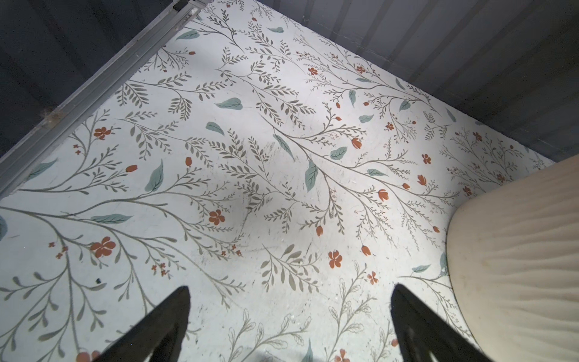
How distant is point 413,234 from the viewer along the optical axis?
0.250 m

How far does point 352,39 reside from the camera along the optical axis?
14.45 inches

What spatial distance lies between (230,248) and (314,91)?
230mm

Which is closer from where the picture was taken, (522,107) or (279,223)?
(279,223)

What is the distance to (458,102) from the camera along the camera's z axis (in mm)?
395

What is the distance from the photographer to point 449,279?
240 millimetres

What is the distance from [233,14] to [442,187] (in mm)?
397

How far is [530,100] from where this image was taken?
0.355m

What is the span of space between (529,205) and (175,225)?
0.330 m

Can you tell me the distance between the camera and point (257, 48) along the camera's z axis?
11.87 inches

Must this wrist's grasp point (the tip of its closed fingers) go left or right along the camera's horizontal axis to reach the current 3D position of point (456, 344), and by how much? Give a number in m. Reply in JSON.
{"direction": "right", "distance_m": 0.051}

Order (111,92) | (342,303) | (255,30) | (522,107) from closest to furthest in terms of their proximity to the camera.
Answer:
(342,303)
(111,92)
(255,30)
(522,107)

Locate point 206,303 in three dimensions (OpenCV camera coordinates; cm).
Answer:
(-7.0, 9.6, 17.2)

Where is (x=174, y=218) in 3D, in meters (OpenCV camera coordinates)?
(-0.108, 0.032, 0.189)

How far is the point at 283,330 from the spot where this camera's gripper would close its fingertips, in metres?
0.111

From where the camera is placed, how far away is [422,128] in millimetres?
331

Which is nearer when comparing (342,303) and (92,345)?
(92,345)

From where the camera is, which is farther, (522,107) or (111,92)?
(522,107)

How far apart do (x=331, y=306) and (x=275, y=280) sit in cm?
5.9

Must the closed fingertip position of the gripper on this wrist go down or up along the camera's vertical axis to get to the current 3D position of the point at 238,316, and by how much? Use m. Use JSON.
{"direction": "down", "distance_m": 0.058}

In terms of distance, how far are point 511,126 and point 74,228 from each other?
0.675 metres

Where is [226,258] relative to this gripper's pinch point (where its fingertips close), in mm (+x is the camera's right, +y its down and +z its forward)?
(-57, 16, 94)

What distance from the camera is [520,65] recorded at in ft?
1.056

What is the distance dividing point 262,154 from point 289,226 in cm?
8.3

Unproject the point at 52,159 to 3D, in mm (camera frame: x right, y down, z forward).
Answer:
(-213, -18, 182)

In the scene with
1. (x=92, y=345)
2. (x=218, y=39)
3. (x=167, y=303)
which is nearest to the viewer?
(x=167, y=303)

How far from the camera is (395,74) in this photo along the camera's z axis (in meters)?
0.384
